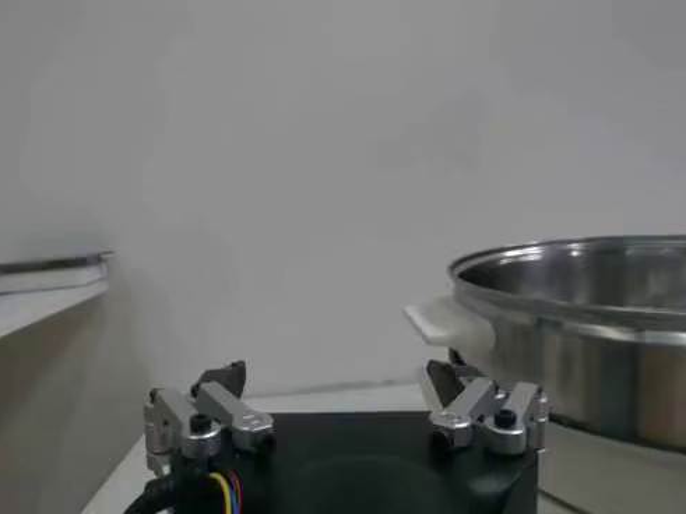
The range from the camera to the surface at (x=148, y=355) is 67.5 cm.
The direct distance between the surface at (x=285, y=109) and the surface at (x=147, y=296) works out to 33.8 cm.
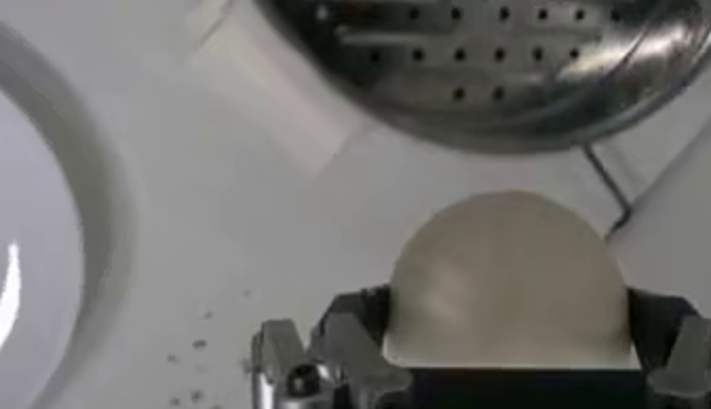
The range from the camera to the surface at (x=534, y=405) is 15.3 cm.
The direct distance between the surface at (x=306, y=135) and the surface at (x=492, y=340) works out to 15.7 cm.
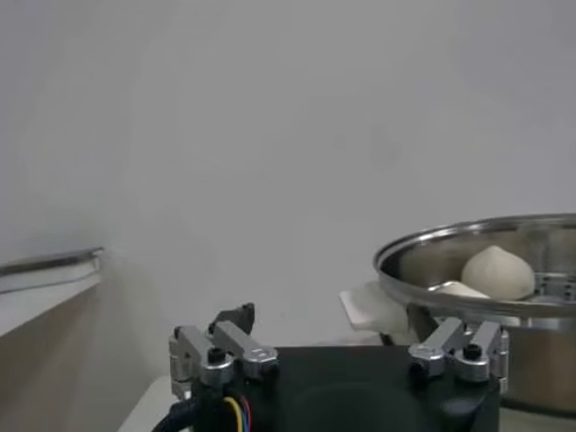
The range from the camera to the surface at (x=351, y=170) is 65.4 cm.
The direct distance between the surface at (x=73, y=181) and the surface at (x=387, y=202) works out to 53.2 cm.
